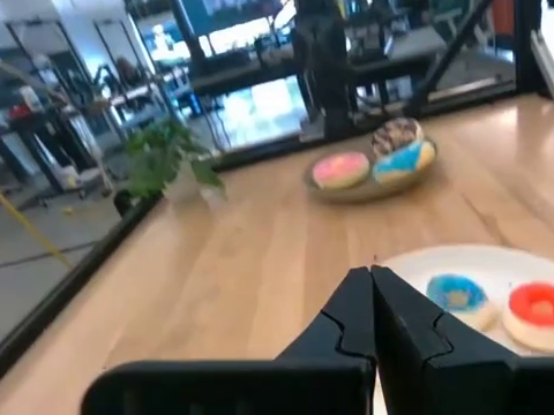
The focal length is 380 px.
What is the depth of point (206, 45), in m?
1.053
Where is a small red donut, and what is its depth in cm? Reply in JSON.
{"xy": [544, 306], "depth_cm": 23.8}
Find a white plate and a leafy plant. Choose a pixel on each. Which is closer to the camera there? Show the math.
White plate: pixel (501, 269), depth ≈ 29.9 cm
Leafy plant: pixel (164, 145), depth ≈ 61.4 cm
Comparison: 29.9 < 61.4
Closer to the camera: white plate
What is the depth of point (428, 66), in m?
0.968
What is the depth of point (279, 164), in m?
0.709
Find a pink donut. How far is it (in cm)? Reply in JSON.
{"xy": [342, 168], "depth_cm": 50.7}
